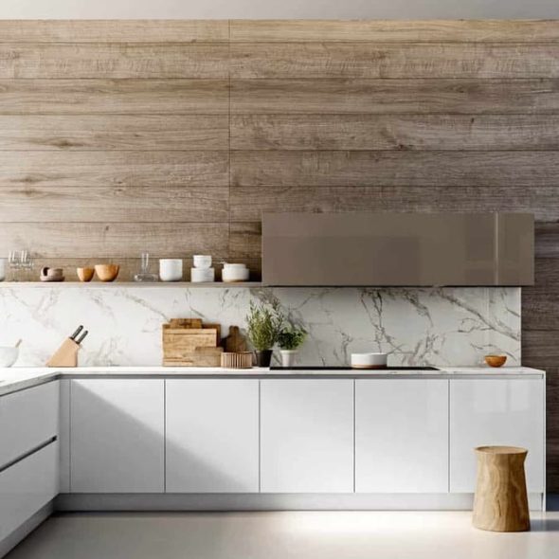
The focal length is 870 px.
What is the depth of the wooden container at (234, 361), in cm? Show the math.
Edge pixels: (220, 360), (253, 360)
Physical size ≈ 19.5 cm
Apparent size = 253 − 220 = 33 px
Distance = focal length × physical size / apparent size = 870 × 19.5 / 33 = 514.1 cm
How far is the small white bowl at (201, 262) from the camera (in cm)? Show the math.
Edge pixels: (192, 261), (212, 261)
Physical size ≈ 11.9 cm
Apparent size = 212 − 192 = 20 px
Distance = focal length × physical size / apparent size = 870 × 11.9 / 20 = 517.6 cm
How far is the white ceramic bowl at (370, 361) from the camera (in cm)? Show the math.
Edge pixels: (350, 361), (387, 360)
Physical size ≈ 21.7 cm
Apparent size = √((387 − 350)² + (361 − 360)²) = 37 px
Distance = focal length × physical size / apparent size = 870 × 21.7 / 37 = 510.2 cm
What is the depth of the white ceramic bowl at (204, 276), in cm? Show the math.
Edge pixels: (190, 275), (215, 275)
Physical size ≈ 15.0 cm
Apparent size = 215 − 190 = 25 px
Distance = focal length × physical size / apparent size = 870 × 15.0 / 25 = 522.0 cm
